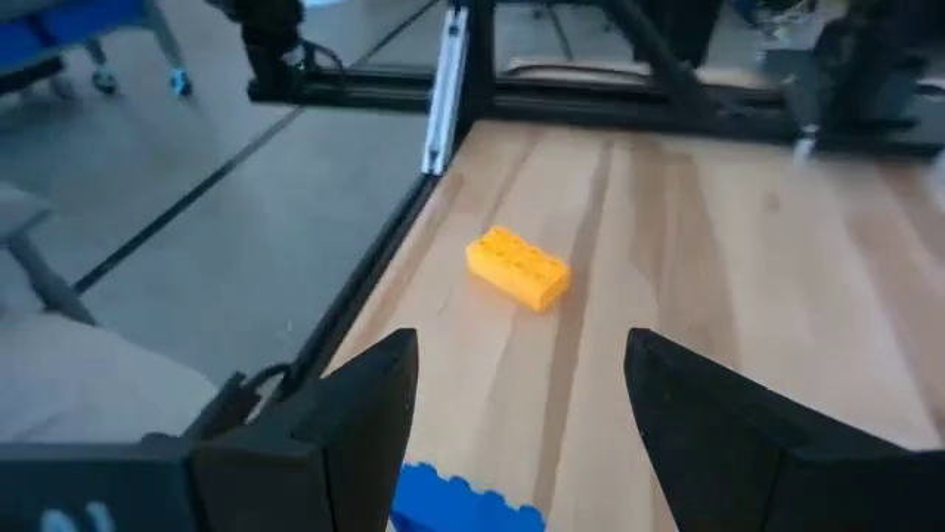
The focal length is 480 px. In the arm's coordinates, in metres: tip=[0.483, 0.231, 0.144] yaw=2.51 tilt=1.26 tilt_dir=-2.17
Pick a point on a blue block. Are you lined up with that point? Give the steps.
Blue block: at (461, 504)
Going straight down, the gripper lands: below the picture
Error right in the picture ≈ -0.026 m
Error up in the picture ≈ 0.017 m
Picture right, in the arm's axes = (cos(yaw), sin(yaw)) = (cos(2.51), sin(2.51)) = (-0.807, 0.590)
Picture up, in the arm's axes = (-sin(yaw), cos(yaw)) = (-0.590, -0.807)
Move = error right × picture right + error up × picture up = -0.026 × (-0.807, 0.590) + 0.017 × (-0.590, -0.807) = (0.011, -0.029) m
Goal = tip + move = (0.483, 0.231) + (0.011, -0.029) = (0.494, 0.202) m
Length of the move = √(0.011² + (-0.029)²) = 0.031 m
Lined up (within 0.02 m)? 0.031 ≥ 0.02, so no
